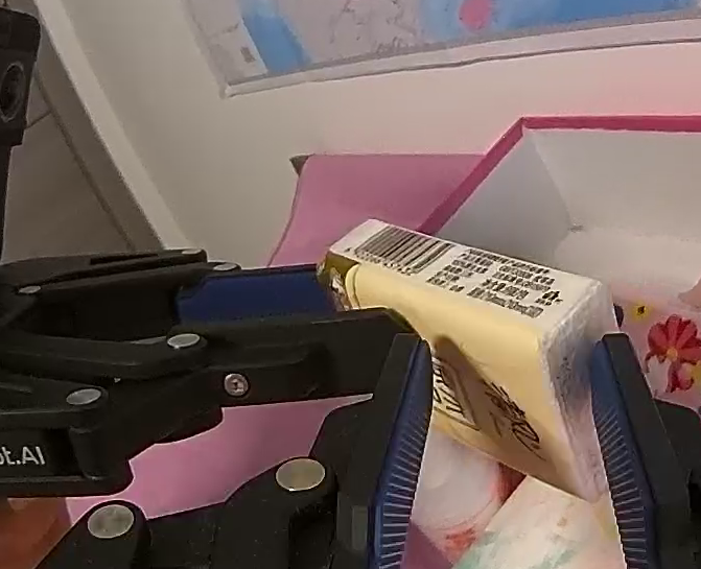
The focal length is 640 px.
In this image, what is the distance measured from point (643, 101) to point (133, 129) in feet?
4.131

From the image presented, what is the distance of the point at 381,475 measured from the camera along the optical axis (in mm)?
85

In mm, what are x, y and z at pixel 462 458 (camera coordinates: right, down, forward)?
(41, 69, 243)

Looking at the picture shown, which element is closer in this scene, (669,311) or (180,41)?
(669,311)

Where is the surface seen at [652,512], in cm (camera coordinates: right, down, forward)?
(3.6, 3.0, 7.1)

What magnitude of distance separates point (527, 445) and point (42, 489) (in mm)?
97

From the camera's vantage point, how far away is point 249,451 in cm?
44.4

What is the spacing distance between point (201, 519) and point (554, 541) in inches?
6.74

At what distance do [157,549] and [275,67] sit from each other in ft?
2.224

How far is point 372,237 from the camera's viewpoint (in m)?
0.159

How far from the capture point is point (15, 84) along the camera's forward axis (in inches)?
6.79

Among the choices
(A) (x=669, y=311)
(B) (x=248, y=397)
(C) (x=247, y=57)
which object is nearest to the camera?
(B) (x=248, y=397)

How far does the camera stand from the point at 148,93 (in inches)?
44.70

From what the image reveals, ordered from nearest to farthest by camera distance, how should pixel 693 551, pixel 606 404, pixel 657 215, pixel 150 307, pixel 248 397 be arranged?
1. pixel 693 551
2. pixel 606 404
3. pixel 248 397
4. pixel 150 307
5. pixel 657 215

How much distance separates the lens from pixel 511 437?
5.26 inches

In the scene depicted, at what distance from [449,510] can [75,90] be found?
143.6 cm

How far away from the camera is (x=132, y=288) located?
0.597 ft

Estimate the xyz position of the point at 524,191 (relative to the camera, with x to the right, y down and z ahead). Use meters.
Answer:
(0.113, -0.060, 0.403)

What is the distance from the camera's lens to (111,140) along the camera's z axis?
1.453m

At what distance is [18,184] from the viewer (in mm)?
1339

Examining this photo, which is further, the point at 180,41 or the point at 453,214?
the point at 180,41

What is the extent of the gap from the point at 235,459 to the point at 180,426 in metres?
0.335

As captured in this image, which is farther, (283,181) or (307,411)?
(283,181)
